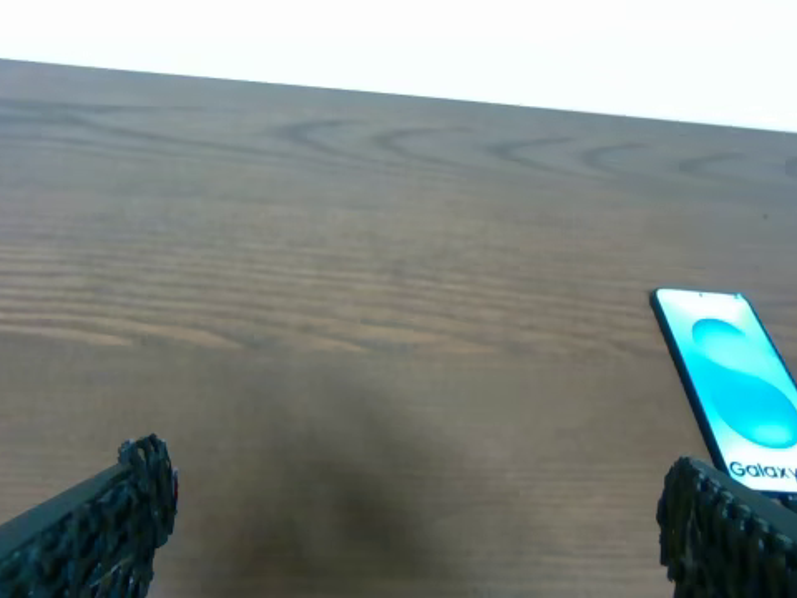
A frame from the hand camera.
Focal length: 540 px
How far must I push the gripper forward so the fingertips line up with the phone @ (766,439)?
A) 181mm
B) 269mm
A
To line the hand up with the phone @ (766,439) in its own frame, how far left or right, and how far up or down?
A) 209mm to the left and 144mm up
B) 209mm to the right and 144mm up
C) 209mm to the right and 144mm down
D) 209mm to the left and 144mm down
C
